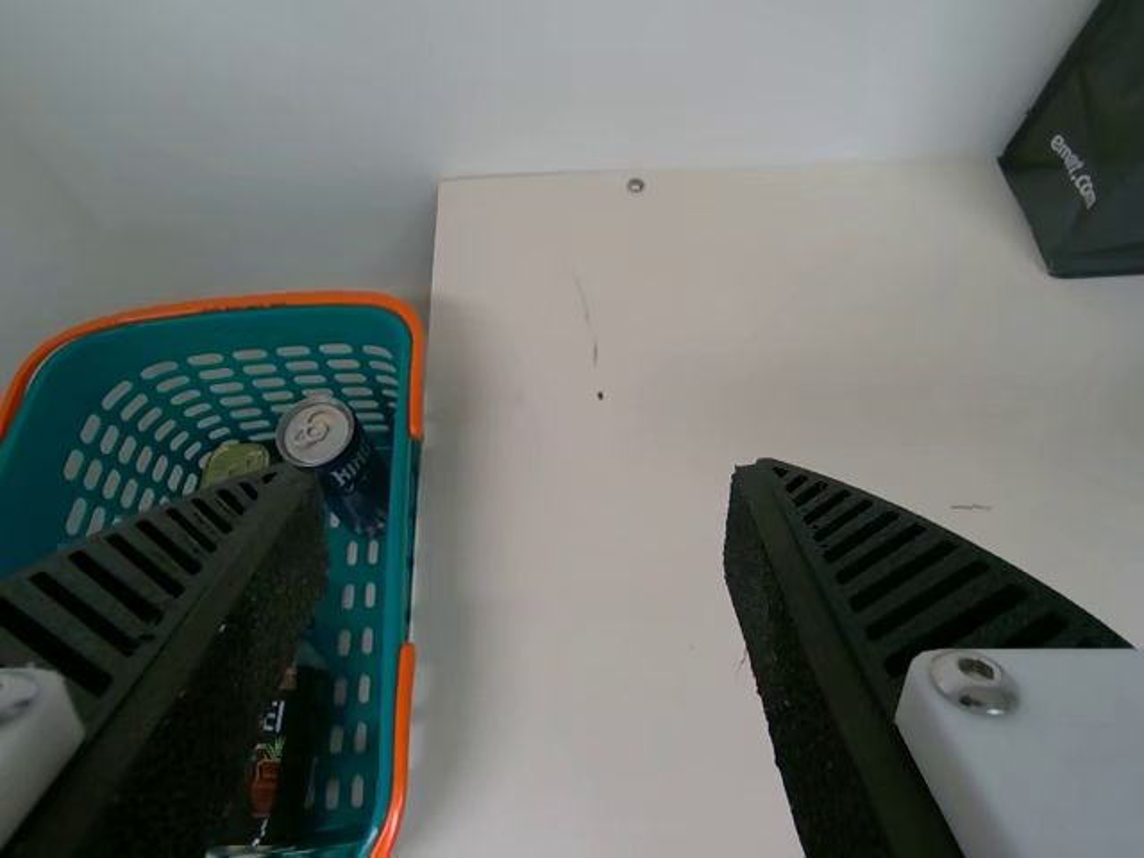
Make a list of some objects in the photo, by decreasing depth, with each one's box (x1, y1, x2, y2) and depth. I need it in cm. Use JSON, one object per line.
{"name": "teal plastic basket", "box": [0, 293, 422, 856], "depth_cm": 52.0}
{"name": "dark blue soda can", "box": [275, 395, 390, 536], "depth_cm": 48.3}

